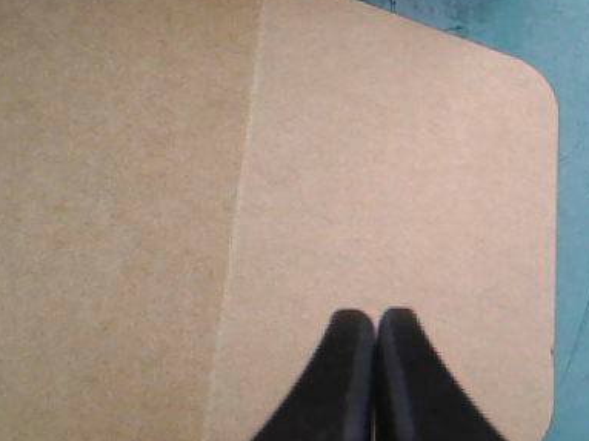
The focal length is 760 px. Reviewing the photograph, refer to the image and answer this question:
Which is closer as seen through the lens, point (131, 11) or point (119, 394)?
point (119, 394)

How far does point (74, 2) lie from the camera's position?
10.26 inches

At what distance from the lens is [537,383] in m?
0.215

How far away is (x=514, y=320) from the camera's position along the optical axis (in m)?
0.219

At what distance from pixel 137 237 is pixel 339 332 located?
0.141 m

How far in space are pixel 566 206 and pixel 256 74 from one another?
0.352 ft

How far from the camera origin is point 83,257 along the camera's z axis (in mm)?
239

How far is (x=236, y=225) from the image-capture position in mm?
236

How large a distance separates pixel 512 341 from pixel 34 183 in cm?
15.4

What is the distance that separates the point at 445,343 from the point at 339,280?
0.036 meters

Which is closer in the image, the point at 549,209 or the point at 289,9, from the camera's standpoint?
the point at 549,209

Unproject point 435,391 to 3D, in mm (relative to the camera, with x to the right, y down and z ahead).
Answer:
(17, 21, 92)

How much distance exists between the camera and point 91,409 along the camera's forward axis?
228mm

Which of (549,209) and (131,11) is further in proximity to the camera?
(131,11)

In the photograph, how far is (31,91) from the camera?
256 mm

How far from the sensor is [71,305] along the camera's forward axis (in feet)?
0.774

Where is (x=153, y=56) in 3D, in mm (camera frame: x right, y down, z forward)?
(-47, -55, 254)

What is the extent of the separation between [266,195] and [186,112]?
0.128 ft

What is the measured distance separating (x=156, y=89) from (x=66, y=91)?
0.096 feet

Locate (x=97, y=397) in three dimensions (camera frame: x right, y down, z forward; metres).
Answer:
(-0.056, 0.050, 0.229)

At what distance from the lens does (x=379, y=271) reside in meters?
0.227
